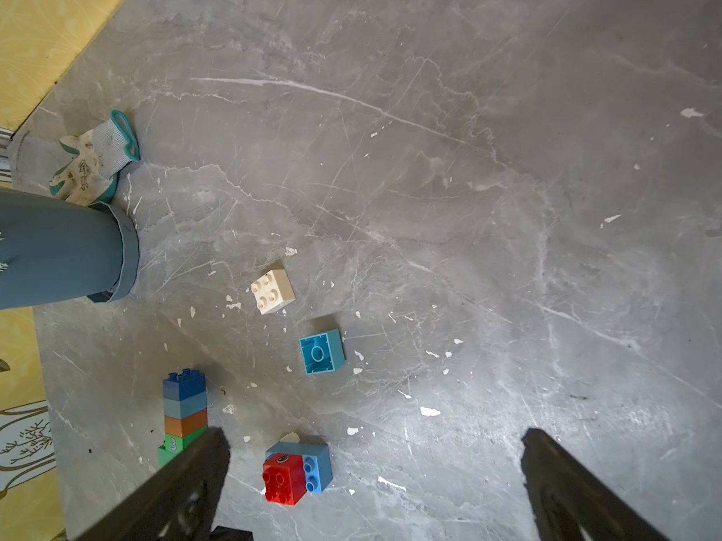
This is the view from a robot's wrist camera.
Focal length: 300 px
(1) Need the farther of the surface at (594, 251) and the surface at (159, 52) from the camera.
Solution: Ranking the surface at (594, 251) and the surface at (159, 52) by depth, the farther comes out as the surface at (159, 52).
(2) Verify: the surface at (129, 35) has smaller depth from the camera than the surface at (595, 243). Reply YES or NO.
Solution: NO
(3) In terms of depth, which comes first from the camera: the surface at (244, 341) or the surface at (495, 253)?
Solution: Between the surface at (244, 341) and the surface at (495, 253), the one more in the foreground is the surface at (495, 253).
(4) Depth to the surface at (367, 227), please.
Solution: In camera coordinates, the surface at (367, 227) has a depth of 279 mm.
